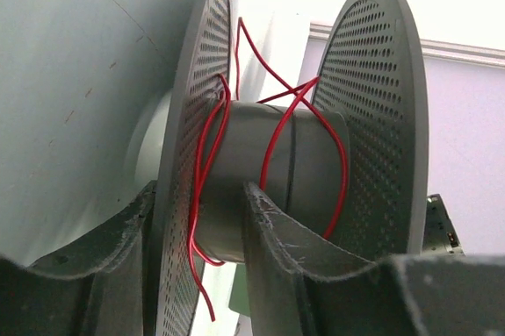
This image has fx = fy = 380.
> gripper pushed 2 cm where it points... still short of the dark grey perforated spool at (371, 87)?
yes
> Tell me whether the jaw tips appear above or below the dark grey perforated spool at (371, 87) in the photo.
below
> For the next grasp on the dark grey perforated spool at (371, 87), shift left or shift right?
right
